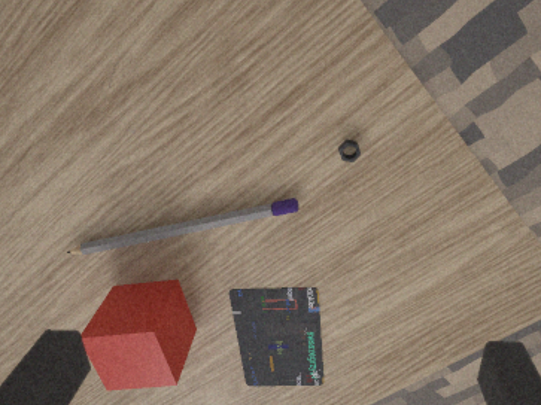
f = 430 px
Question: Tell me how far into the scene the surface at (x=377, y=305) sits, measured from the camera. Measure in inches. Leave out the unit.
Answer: 10.2

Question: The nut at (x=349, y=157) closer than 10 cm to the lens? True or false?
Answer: false

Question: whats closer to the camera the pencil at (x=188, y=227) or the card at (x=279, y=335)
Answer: pencil

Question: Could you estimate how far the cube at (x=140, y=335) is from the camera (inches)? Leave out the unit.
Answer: 9.1

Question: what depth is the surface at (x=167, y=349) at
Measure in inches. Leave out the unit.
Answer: 9.5

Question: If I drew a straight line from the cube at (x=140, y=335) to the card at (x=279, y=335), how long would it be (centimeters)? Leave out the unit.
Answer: 8.7

